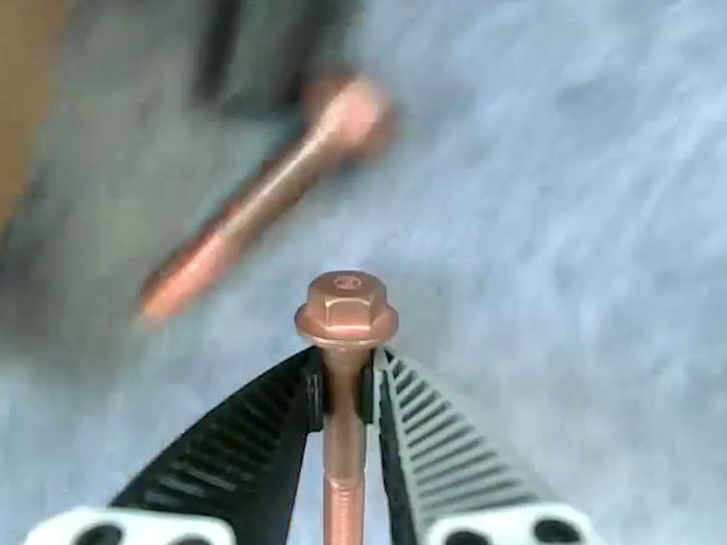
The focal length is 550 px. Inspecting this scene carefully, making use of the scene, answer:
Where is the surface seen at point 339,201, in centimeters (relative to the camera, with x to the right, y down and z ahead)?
(-0.5, -1.5, 11.5)

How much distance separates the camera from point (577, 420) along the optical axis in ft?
0.438

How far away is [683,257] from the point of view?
116 mm

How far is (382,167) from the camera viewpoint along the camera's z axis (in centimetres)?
11.1

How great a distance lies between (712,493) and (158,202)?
153 mm

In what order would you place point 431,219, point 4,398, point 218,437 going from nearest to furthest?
point 218,437
point 431,219
point 4,398

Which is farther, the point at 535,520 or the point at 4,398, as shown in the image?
the point at 4,398

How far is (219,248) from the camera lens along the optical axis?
0.370ft

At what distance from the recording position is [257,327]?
12.8 cm

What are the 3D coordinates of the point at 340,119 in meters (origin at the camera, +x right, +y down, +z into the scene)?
(-0.004, -0.028, 0.102)

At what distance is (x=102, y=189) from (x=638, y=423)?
13.4cm

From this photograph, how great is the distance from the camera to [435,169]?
4.37 inches

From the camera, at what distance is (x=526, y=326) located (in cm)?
12.4

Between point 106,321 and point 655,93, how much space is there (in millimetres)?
126

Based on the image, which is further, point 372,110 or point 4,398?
point 4,398

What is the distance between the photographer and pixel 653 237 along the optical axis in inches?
4.52

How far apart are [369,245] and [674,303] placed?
2.66 inches
